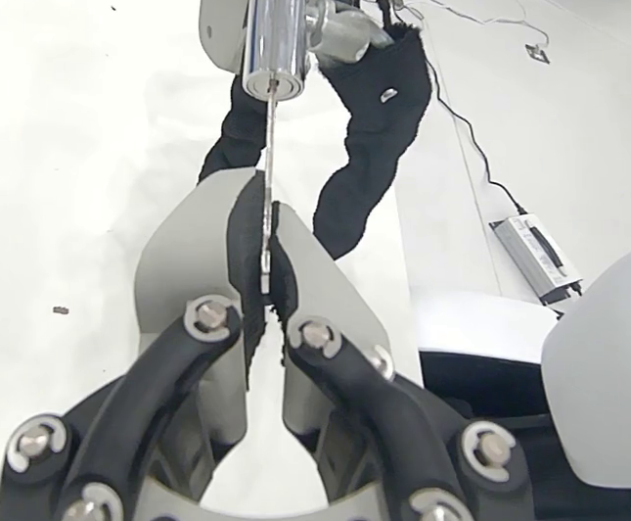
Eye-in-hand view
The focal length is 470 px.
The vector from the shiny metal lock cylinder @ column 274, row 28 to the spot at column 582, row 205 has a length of 78.6 inches.
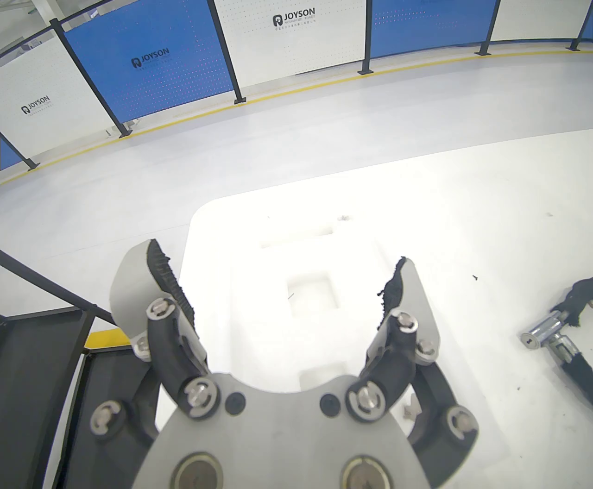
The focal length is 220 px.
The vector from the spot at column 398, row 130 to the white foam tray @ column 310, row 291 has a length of 69.2 inches.
